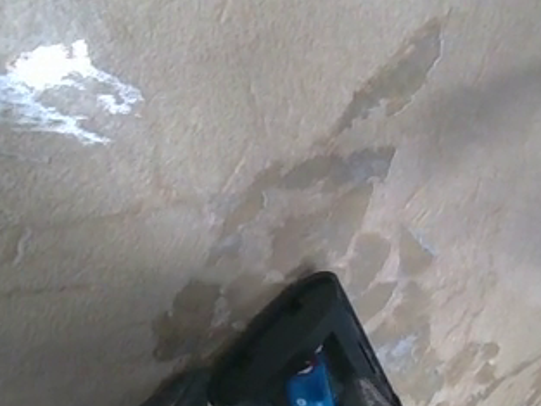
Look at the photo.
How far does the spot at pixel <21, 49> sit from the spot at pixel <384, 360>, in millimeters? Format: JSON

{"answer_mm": 137}

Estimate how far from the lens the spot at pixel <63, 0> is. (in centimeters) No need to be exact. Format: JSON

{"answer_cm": 10}

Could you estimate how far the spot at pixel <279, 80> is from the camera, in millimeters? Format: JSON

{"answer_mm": 128}

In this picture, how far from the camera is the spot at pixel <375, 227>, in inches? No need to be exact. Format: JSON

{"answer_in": 6}

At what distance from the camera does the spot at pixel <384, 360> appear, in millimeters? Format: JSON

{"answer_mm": 196}

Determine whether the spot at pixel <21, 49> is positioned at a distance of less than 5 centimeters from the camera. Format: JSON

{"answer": false}

